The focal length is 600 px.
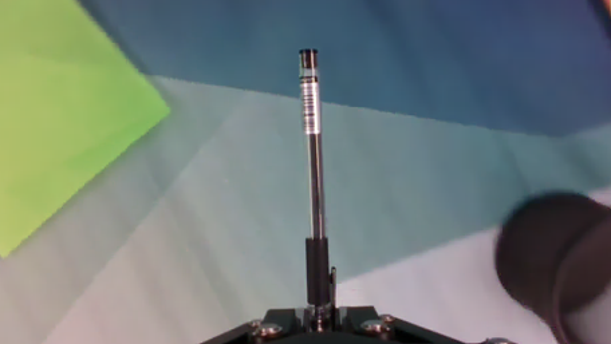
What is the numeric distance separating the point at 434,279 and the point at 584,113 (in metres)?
0.143

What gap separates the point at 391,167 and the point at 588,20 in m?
0.154

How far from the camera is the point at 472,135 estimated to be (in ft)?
1.254

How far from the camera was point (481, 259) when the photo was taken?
1.287ft

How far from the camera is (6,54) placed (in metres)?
0.373

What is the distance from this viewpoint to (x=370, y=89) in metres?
0.378

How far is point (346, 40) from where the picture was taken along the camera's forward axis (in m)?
0.374

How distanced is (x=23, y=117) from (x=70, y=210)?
0.209ft

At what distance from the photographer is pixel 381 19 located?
0.373 meters

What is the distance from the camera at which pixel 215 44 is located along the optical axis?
0.374m

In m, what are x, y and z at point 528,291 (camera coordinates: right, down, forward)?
(0.124, 0.066, 0.335)

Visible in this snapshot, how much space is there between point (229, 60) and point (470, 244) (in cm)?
19.4

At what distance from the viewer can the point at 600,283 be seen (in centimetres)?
39.2

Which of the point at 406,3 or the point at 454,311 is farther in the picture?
the point at 454,311

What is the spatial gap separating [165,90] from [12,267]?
14.7 centimetres

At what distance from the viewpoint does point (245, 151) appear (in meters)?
0.382

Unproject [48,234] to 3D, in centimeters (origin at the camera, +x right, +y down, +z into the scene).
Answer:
(-16.0, 3.9, 38.6)

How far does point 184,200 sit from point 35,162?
0.306 ft

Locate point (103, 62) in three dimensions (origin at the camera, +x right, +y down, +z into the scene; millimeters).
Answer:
(-123, -67, 374)
